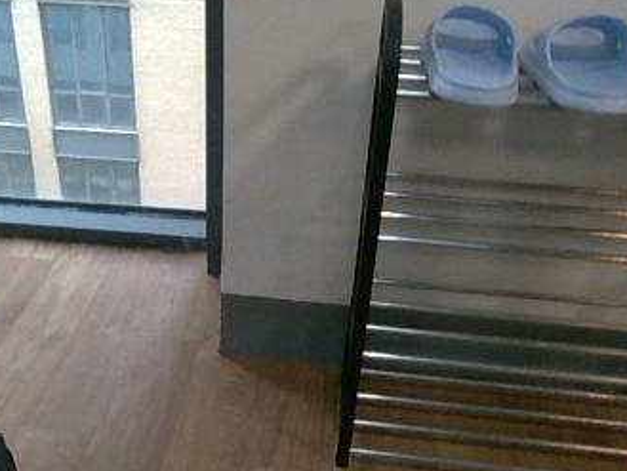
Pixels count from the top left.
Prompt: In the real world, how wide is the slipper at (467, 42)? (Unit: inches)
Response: Best guess: 3.6 in.

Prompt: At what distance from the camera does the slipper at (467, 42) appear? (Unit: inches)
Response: It's roughly 31.7 in from the lens.

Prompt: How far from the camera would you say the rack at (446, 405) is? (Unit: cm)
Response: About 105.0 cm from the camera.

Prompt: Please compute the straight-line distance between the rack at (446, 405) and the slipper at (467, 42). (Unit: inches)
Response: 19.1 in or so.

